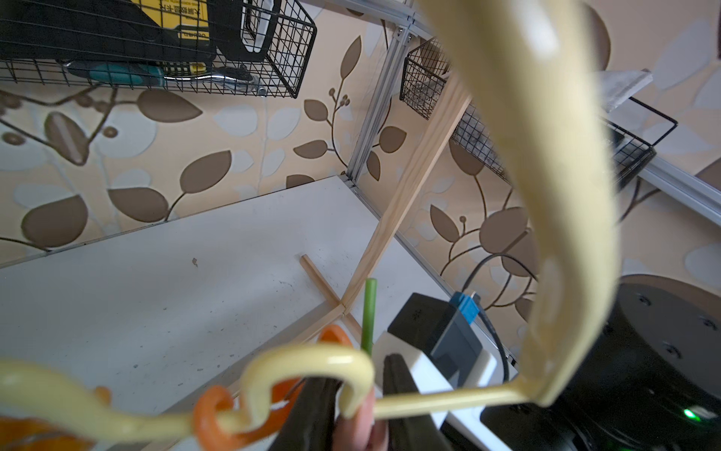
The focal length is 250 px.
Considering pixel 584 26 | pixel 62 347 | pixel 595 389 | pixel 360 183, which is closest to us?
pixel 595 389

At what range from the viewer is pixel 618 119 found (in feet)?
1.27

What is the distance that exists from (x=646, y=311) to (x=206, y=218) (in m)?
0.63

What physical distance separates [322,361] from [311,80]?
0.57 metres

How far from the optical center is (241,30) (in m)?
0.29

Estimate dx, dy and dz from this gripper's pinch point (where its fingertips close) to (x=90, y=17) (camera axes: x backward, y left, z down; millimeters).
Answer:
(-82, 190, -188)

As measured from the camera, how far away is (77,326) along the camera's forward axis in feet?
1.17

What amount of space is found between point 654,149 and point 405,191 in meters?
0.40

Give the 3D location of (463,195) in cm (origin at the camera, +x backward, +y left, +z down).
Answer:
(-62.4, -25.7, -6.9)

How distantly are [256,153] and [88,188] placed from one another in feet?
0.90

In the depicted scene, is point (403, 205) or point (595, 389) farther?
point (403, 205)

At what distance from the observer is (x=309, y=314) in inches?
18.81

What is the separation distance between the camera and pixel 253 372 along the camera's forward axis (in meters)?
0.07

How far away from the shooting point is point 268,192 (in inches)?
26.00

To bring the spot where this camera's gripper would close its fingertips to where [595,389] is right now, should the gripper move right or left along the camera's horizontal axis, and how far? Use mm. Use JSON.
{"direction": "right", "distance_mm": 126}

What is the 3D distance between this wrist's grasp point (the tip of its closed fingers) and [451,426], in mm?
71

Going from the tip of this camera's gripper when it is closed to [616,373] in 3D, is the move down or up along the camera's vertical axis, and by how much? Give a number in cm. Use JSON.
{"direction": "down", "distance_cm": 1.8}

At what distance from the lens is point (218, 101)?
438 millimetres

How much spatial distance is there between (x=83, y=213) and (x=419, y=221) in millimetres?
706

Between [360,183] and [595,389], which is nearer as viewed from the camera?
[595,389]

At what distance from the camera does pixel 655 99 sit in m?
0.37

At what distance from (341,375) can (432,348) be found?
55 mm

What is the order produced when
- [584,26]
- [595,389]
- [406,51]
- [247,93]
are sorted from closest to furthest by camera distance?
[595,389] < [247,93] < [584,26] < [406,51]

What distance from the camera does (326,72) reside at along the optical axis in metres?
0.54

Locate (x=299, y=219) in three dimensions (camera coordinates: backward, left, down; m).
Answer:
(-0.619, 0.149, -0.013)

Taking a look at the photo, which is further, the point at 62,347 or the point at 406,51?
the point at 406,51

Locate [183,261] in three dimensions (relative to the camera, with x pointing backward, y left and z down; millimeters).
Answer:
(-461, 325, 62)
